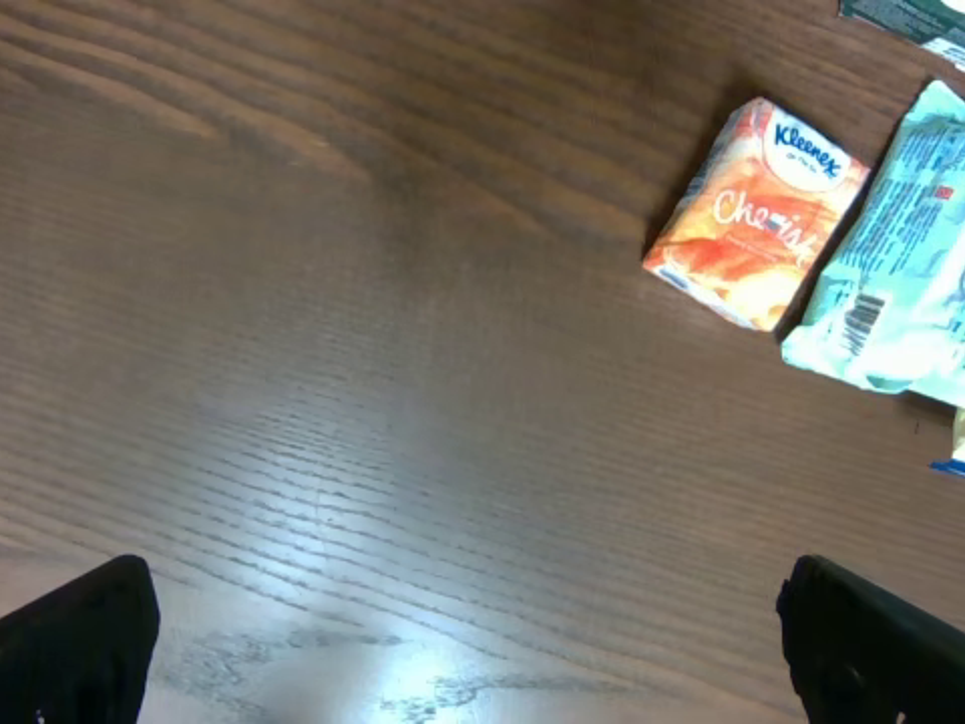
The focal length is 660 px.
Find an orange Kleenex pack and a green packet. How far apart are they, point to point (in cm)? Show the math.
Orange Kleenex pack: at (777, 184), depth: about 23.9 cm
Green packet: at (921, 282), depth: about 24.0 cm
Gap in the image plane: about 6.6 cm
Depth gap = 24.0 - 23.9 = 0.1 cm
Distance = sqrt(gap in the image plane^2 + depth gap^2) = sqrt(6.6^2 + 0.1^2) = 6.6 cm
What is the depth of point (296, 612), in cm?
27.8
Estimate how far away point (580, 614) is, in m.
0.28
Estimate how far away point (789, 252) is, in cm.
24.1
